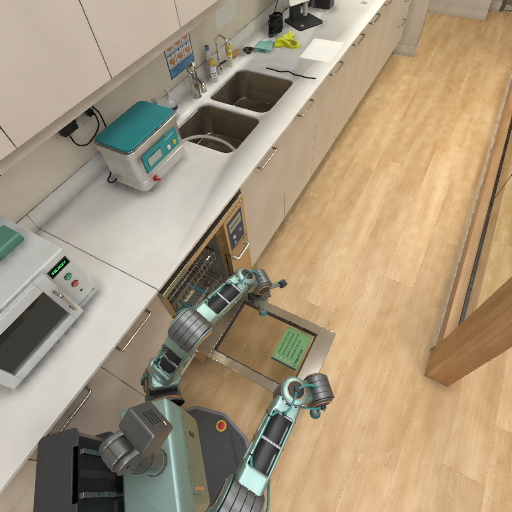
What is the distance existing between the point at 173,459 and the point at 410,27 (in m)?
4.340

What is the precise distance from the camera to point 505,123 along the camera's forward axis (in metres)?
2.793

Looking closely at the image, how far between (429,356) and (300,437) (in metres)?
0.860

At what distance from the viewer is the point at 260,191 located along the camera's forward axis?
1825mm

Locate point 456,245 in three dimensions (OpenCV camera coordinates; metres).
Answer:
(1.377, -0.072, 2.365)

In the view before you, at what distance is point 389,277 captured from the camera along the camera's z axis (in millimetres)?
2259

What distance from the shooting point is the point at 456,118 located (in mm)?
3130

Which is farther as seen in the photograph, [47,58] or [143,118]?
[143,118]

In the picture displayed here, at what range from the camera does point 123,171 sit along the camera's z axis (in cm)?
148.7

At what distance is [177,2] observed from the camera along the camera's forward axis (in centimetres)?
124.8

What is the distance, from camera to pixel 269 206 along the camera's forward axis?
6.680 ft

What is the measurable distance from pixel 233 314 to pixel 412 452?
1128mm

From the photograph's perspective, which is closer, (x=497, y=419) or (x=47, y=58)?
(x=47, y=58)

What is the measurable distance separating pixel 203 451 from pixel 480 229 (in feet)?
6.880

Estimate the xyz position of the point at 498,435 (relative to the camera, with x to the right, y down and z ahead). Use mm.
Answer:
(1212, 897, 1721)

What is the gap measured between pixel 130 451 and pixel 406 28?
4.404m

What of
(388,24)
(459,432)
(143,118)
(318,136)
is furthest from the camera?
(388,24)

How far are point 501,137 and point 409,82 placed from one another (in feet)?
3.962

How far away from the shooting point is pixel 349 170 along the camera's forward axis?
2.840 m

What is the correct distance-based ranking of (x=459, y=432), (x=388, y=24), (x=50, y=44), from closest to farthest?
1. (x=50, y=44)
2. (x=459, y=432)
3. (x=388, y=24)

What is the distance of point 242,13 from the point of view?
2.150m

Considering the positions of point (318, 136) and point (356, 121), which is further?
point (356, 121)

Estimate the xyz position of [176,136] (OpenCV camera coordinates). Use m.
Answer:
(-0.358, -0.539, 1.553)
